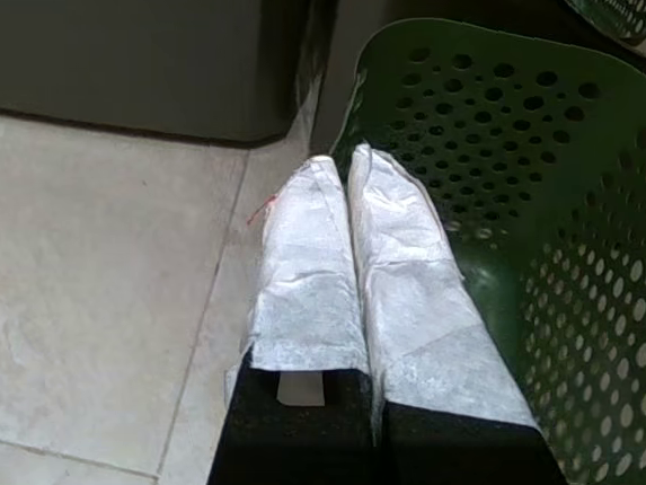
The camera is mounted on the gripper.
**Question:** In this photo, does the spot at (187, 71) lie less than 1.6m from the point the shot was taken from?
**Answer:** yes

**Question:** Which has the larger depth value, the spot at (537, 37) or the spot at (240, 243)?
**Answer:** Looks like the spot at (240, 243).

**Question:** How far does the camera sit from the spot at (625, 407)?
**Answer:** 0.584m, roughly.

